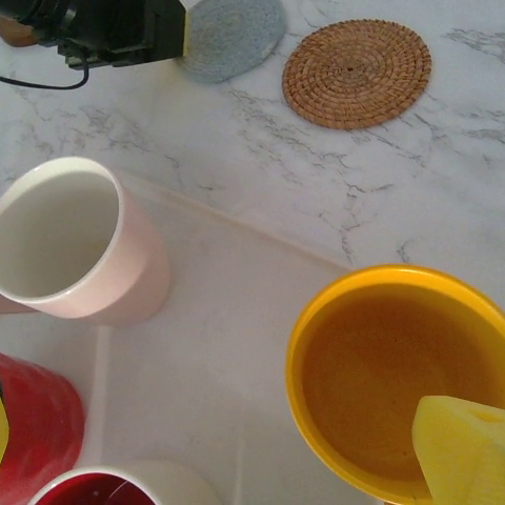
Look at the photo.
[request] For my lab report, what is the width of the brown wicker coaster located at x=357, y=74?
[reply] Probably around 0.108 metres.
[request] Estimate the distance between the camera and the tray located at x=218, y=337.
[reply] Roughly 0.266 metres from the viewpoint.
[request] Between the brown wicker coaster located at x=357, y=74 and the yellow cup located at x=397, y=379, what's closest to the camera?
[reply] The nearer one is the yellow cup.
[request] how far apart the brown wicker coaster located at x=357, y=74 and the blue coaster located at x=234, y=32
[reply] About 0.121 metres apart.
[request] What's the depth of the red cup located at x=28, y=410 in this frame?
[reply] Approximately 0.210 metres.
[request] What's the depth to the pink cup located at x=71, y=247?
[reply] The depth is 0.262 metres.
